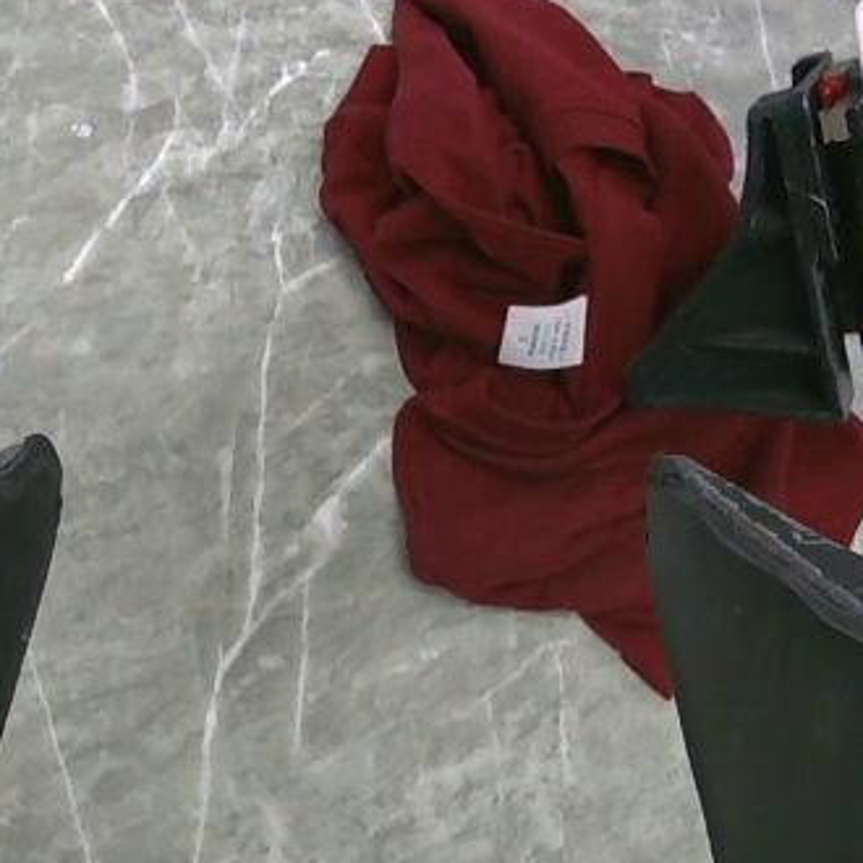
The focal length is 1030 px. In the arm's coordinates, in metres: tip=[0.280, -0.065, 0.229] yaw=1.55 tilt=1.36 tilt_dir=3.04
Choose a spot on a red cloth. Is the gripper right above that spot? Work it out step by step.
Red cloth: at (506, 173)
Going straight down, the gripper lands at: (121, 682)
Offset right in the picture ≈ 0.103 m
Offset up in the picture ≈ 0.175 m
Picture right, in the arm's axes = (cos(yaw), sin(yaw)) = (cos(1.55), sin(1.55)) = (0.021, 1.000)
Picture up, in the arm's axes = (-sin(yaw), cos(yaw)) = (-1.000, 0.021)
Move = offset right × picture right + offset up × picture up = 0.103 × (0.021, 1.000) + 0.175 × (-1.000, 0.021) = (-0.173, 0.107) m
Target = tip + move = (0.280, -0.065) + (-0.173, 0.107) = (0.107, 0.042) m
Distance to move = √((-0.173)² + 0.107²) = 0.203 m
Lined up (within 0.02 m)? 0.203 ≥ 0.02, so no
